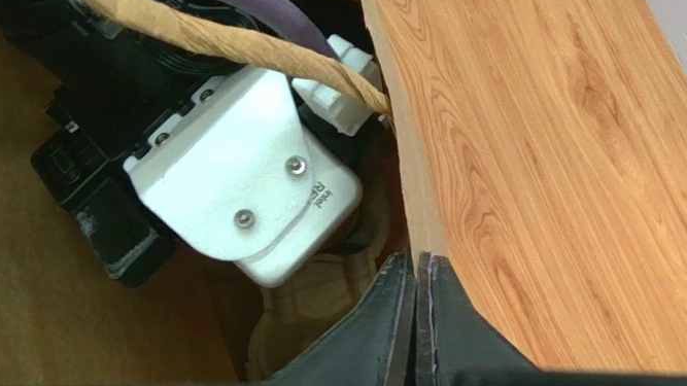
How far away does point 95,93 sit from the point where this was shot?
Answer:
Roughly 233mm
How far are point 578,185 and point 675,179 from each other?
Answer:
Roughly 129mm
distance camera point 675,179
Answer:
Roughly 635mm
Distance from point 95,93 to point 647,149?
Answer:
Roughly 560mm
Straight-line distance, point 519,271 to point 658,112?
Answer:
Roughly 273mm
which one is more distant point 519,271 or point 94,50
Answer:
Point 519,271
How far does the camera sit from point 658,112?
Answer:
Roughly 663mm
